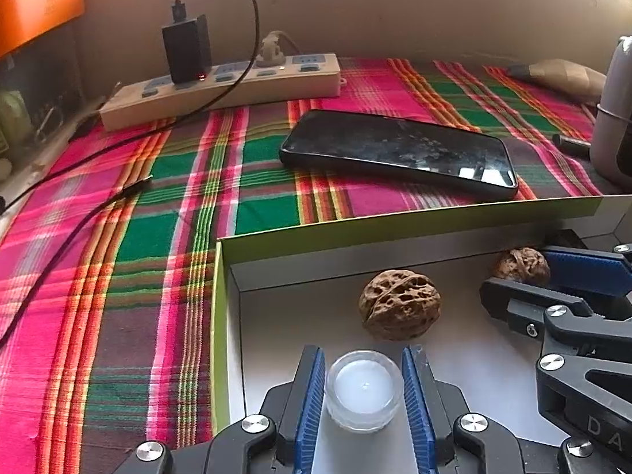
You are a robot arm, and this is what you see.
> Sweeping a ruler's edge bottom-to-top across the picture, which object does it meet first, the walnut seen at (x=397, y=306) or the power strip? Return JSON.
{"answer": "the walnut"}
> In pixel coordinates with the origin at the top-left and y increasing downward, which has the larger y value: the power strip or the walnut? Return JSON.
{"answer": "the walnut"}
